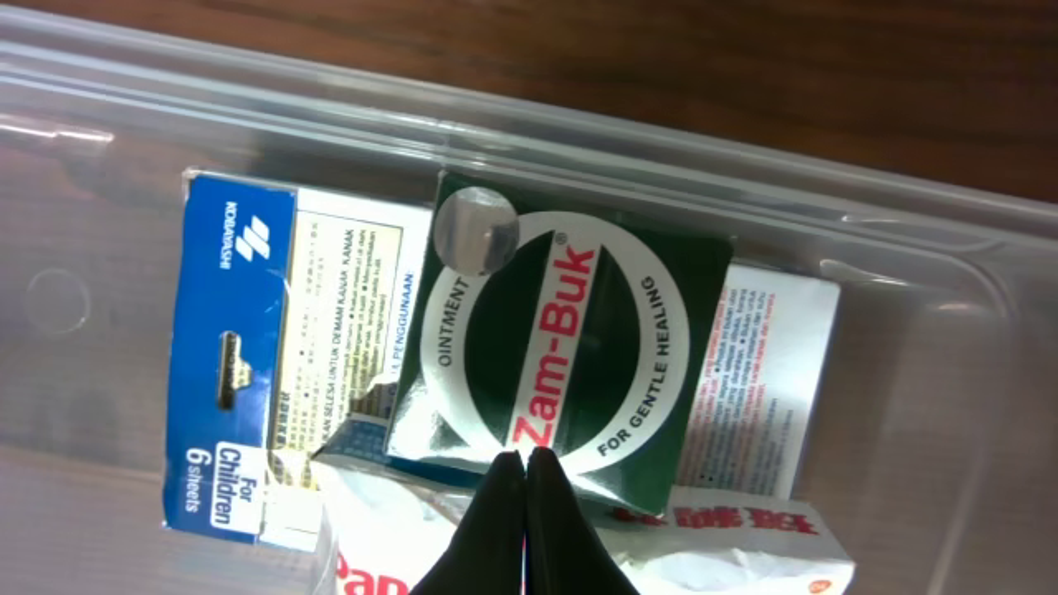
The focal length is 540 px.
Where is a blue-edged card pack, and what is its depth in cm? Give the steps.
Pixel: (303, 255)
Opposite edges: (173, 348), (375, 381)
Apparent span = sqrt((375 - 173)^2 + (381 - 348)^2) = 205 px
Real span ≈ 5.4 cm
Depth = focal length * real span / apparent span = 540 * 5.4 / 205 = 14.2 cm
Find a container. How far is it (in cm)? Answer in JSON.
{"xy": [129, 106], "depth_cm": 16.2}
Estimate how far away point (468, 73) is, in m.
0.159
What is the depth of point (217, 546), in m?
0.183
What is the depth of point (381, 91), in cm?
16.0
